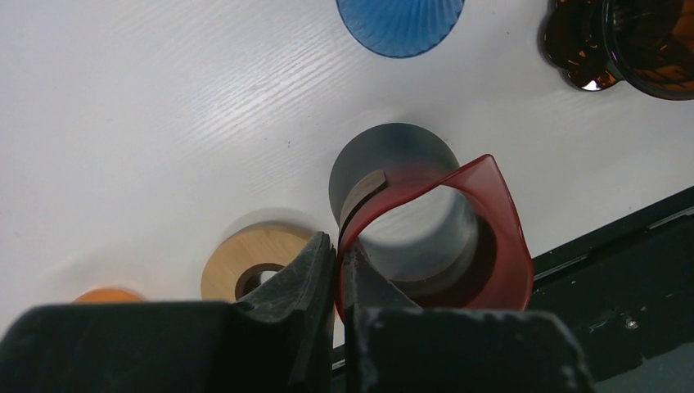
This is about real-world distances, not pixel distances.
> From pixel <435, 21>, how far is pixel <538, 112>?
approx 11.0 centimetres
> Camera distance of pixel <422, 314>?
Its depth is about 3.3 centimetres.
> How far into the scene is pixel <588, 133>, counting from the camera?
Maybe 28.9 centimetres.
> Depth estimate for pixel <538, 112>, please.
About 28.4 centimetres.
> distance from camera to pixel <435, 21>?
Depth: 25.7 centimetres.
